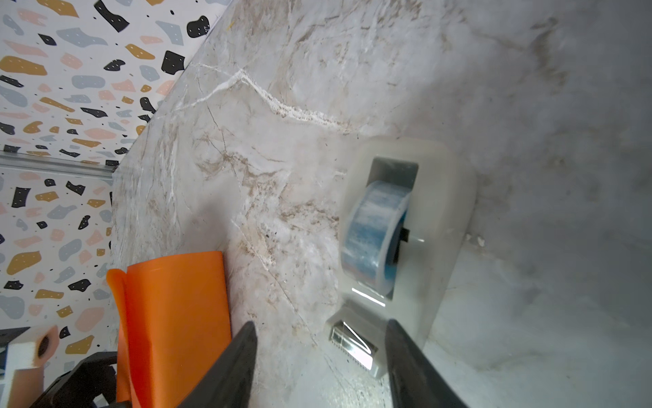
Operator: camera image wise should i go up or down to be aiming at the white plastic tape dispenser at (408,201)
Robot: Up.
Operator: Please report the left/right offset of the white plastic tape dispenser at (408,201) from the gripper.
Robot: Right by 4 centimetres.
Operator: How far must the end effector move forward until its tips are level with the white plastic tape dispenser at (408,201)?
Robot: 3 centimetres.
